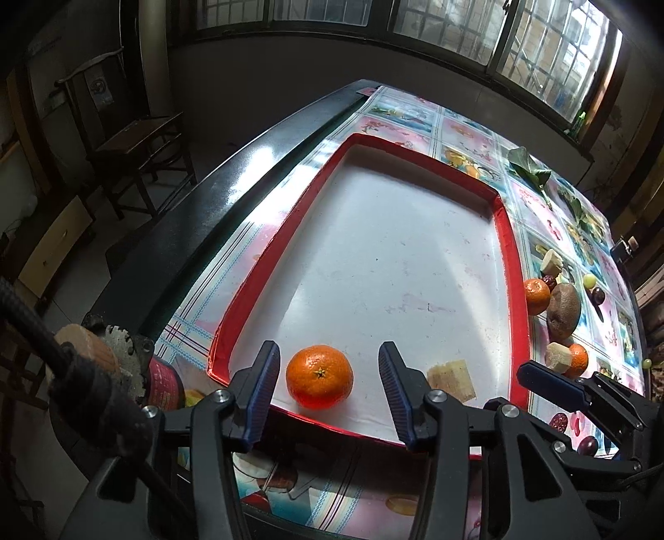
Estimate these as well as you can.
**Question:** Considering only width, is the large orange at (319, 374) too wide to pass between fingers opened to 2 cm?
**Answer:** yes

**Question:** If the large orange at (319, 374) were pushed to the tangerine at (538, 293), would it move closer to the viewer or farther from the viewer?
**Answer:** farther

**Question:** one word, left or right: which side of the tangerine is the large orange at (319, 374) on in the picture?
**Answer:** left

